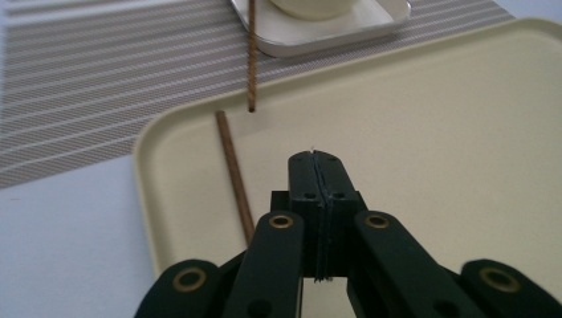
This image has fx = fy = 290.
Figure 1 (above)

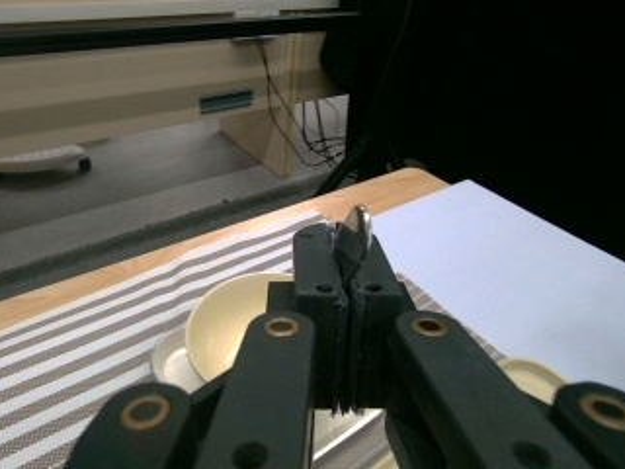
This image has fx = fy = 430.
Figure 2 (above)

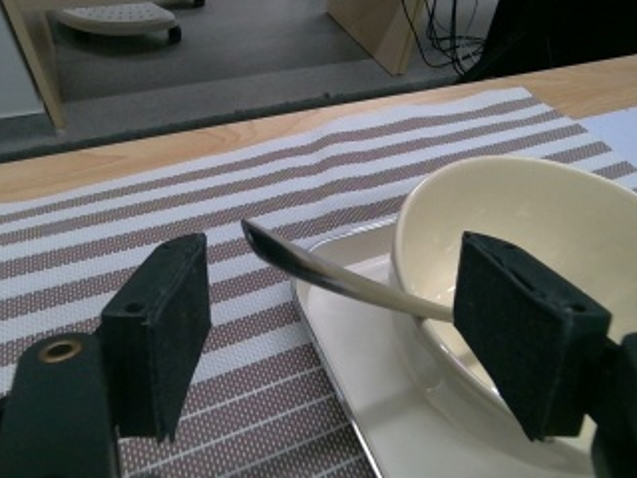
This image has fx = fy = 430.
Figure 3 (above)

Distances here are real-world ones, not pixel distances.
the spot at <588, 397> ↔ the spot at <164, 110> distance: 137 centimetres
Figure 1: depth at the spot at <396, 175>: 18 centimetres
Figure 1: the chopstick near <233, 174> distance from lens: 17 centimetres
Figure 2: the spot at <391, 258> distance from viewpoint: 49 centimetres
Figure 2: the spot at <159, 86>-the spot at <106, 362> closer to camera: The spot at <106, 362>
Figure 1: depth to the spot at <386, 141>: 19 centimetres
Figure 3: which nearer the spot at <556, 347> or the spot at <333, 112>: The spot at <556, 347>
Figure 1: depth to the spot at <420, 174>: 18 centimetres
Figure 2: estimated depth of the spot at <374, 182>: 66 centimetres
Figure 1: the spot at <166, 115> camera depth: 18 centimetres
